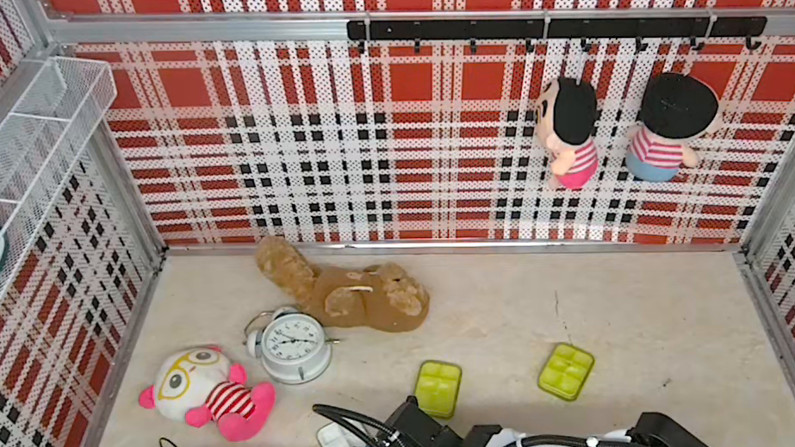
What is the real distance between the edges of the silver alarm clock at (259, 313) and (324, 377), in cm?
16.2
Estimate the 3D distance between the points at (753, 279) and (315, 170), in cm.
86.8
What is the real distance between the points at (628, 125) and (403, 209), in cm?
44.2
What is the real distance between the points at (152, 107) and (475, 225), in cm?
61.9
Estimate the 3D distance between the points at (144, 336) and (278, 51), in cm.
54.3
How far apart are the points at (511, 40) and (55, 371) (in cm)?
85.4
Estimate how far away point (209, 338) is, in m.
1.108
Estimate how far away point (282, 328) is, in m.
1.058
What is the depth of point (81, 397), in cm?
103.1
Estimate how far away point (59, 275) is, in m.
0.972
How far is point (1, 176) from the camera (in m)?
0.803
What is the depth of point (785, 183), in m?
1.127
